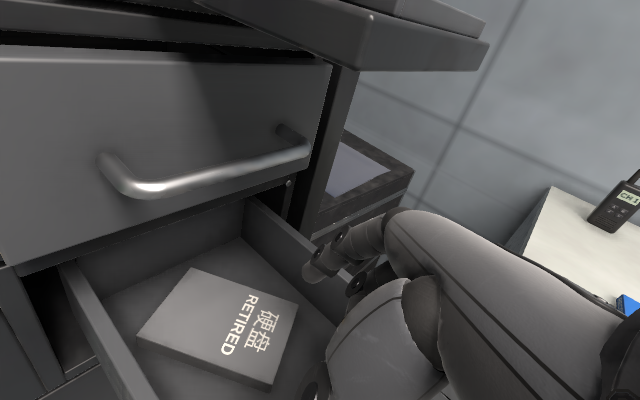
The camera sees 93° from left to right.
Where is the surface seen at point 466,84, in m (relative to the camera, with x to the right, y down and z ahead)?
(0.454, -0.358, 0.948)

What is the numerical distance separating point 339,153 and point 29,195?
2.776 ft

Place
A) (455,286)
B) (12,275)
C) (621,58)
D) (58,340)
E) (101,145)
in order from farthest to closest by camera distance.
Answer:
(621,58) → (58,340) → (12,275) → (101,145) → (455,286)

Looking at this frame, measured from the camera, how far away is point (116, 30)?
0.482 feet

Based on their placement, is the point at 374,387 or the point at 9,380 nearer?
the point at 374,387

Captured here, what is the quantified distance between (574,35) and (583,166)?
33.4 cm

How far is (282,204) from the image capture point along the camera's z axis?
34.1 centimetres

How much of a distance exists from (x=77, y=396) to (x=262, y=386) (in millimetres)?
169

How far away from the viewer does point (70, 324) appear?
26.6 centimetres

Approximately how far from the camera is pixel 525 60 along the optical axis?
83.8cm

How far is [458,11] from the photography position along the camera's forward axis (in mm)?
119

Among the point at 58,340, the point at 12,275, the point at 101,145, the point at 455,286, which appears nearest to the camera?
the point at 455,286

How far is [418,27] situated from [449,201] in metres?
1.086

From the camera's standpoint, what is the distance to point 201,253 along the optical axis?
1.066 feet

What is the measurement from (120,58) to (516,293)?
0.173m

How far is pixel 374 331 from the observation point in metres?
0.082

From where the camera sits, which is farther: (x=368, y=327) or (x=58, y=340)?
(x=58, y=340)

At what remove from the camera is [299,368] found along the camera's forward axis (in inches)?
10.02

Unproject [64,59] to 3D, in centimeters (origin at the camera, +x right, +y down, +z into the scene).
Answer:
(-10.3, -5.7, 12.4)

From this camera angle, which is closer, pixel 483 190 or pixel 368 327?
pixel 368 327

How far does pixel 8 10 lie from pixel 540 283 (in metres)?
0.199

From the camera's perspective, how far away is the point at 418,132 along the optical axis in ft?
3.579

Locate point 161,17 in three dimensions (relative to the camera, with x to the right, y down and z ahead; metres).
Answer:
(-0.082, -0.094, 0.158)
